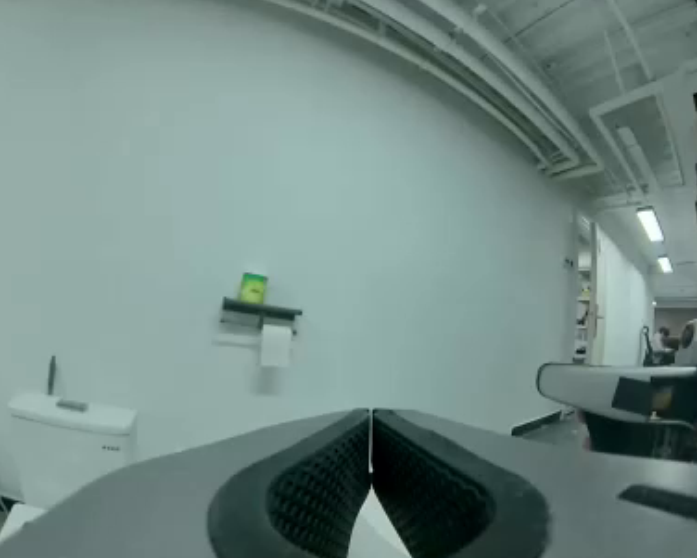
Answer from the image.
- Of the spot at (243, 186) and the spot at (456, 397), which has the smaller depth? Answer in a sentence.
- That's the spot at (243, 186).
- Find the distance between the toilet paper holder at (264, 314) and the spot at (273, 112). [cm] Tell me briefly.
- Around 88cm.
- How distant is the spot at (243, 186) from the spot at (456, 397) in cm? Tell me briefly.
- ~159cm
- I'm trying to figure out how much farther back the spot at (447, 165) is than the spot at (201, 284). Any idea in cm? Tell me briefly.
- 57cm more distance.
